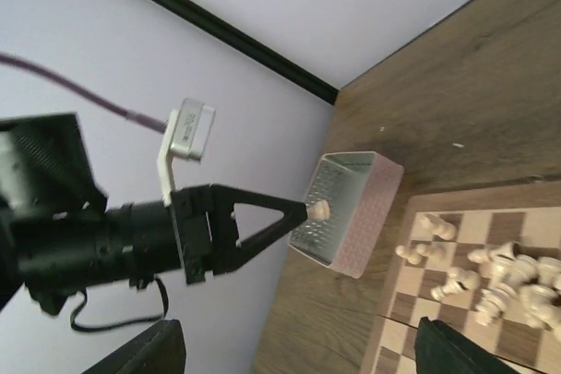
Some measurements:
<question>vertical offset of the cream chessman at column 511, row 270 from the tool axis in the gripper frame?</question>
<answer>8.3 cm down.</answer>
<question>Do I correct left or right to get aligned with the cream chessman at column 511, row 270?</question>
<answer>Right.</answer>
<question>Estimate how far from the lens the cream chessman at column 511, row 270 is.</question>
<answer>Approx. 27.0 cm.</answer>
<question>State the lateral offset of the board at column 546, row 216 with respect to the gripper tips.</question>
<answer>19.4 cm right.</answer>
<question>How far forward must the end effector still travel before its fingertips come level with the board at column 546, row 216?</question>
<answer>Approx. 18.2 cm.</answer>
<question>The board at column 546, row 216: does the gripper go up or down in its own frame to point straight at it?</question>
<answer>Down.</answer>
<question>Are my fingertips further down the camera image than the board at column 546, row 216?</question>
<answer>Yes.</answer>
